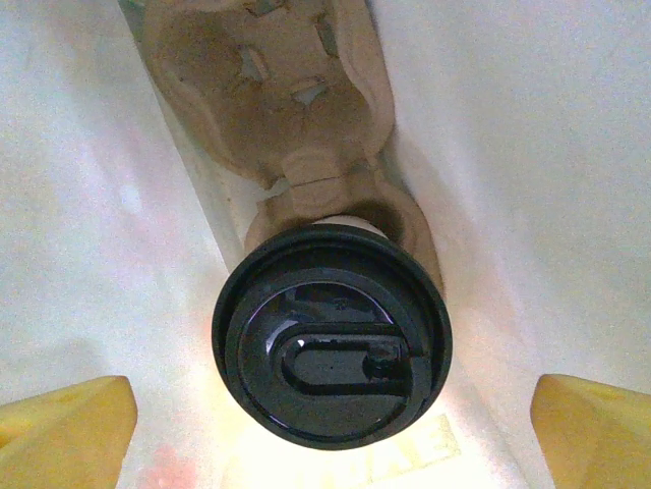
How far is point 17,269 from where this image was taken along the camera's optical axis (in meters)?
0.27

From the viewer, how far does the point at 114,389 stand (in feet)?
0.29

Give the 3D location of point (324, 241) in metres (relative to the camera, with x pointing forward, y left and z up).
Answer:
(0.139, 0.001, 0.002)

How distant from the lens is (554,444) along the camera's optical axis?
8.6cm

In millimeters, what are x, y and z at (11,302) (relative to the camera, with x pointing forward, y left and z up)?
(279, 223, -38)

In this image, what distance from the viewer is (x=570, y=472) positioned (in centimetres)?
8.1

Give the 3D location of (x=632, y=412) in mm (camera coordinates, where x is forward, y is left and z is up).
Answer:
(71, -55, -29)

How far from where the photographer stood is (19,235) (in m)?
0.26

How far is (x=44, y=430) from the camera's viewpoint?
0.07 metres

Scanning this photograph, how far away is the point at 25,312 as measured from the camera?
0.918 ft

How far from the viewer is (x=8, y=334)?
0.935 ft

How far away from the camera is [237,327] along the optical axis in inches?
5.25
